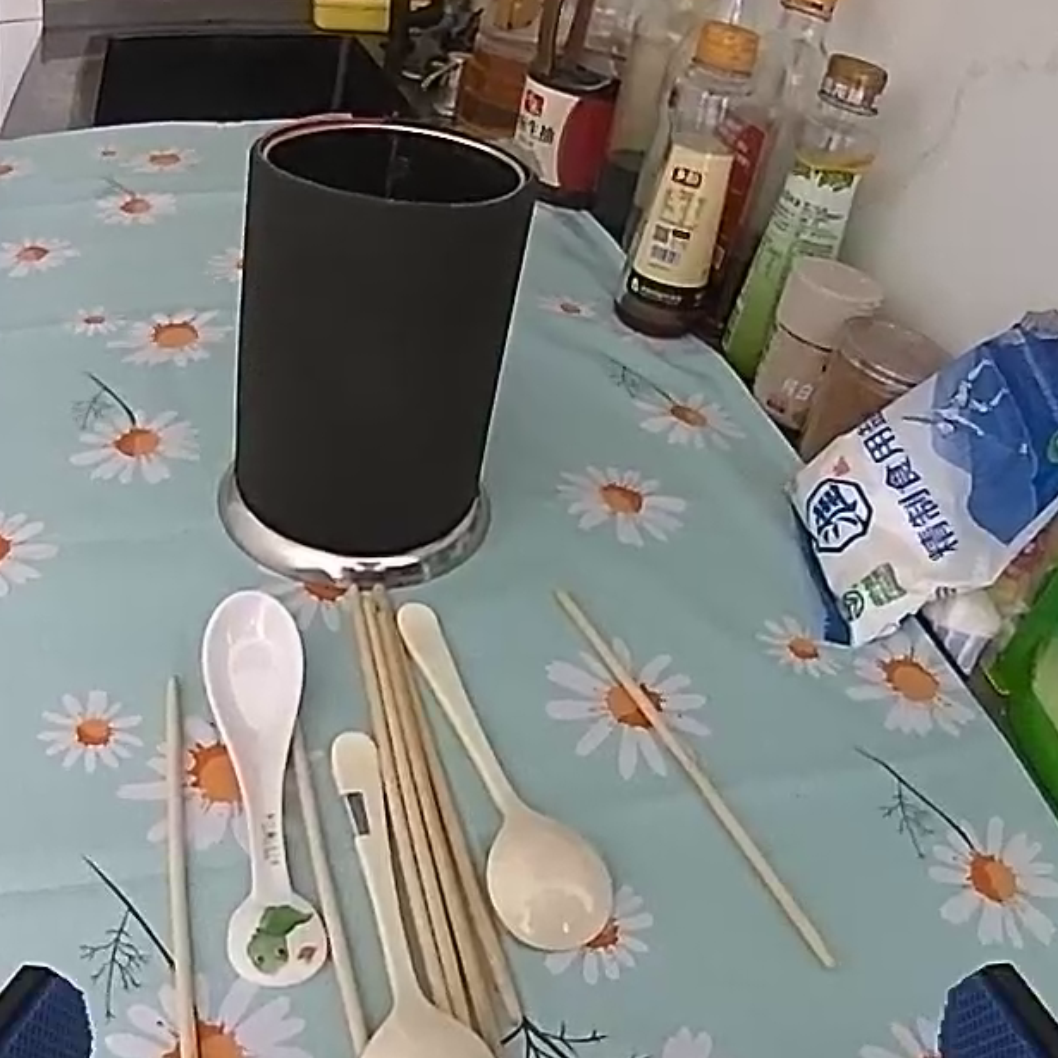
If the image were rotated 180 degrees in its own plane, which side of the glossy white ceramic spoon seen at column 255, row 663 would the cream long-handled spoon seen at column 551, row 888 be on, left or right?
left

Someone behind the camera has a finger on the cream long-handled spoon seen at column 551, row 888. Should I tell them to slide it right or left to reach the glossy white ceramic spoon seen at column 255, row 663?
left

